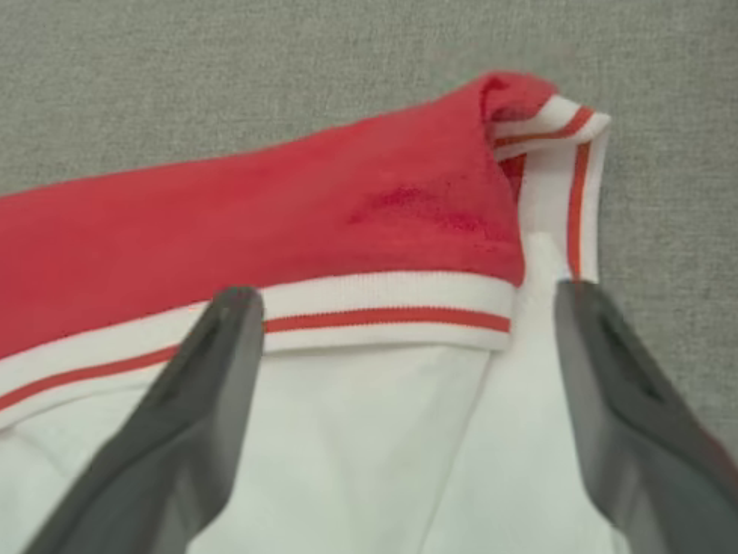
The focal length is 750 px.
The scene depth at the surface at (394, 461) is 18 cm.
The front-to-back separation from the surface at (298, 489) back to the surface at (127, 175) is 6 cm.
Looking at the surface at (464, 464) and the surface at (417, 23), the camera sits closer to the surface at (464, 464).
Comparing the surface at (660, 329) with the surface at (308, 101), the object at greater depth is the surface at (308, 101).
